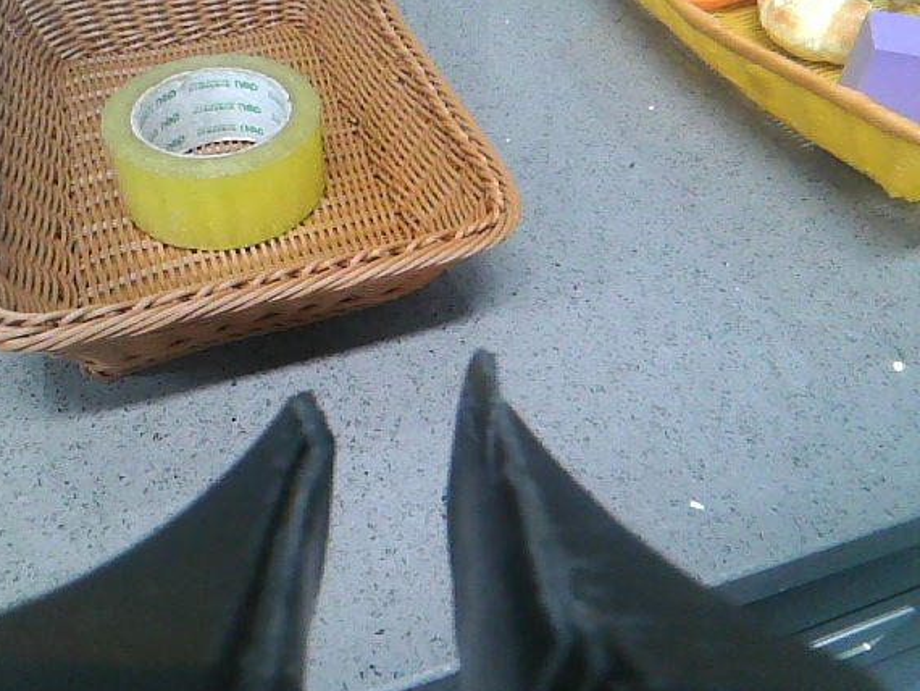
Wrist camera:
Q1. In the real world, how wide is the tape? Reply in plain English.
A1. Edge to edge, the tape spans 10.4 centimetres.

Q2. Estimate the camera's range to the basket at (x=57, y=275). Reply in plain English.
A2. The depth at the basket at (x=57, y=275) is 38.5 centimetres.

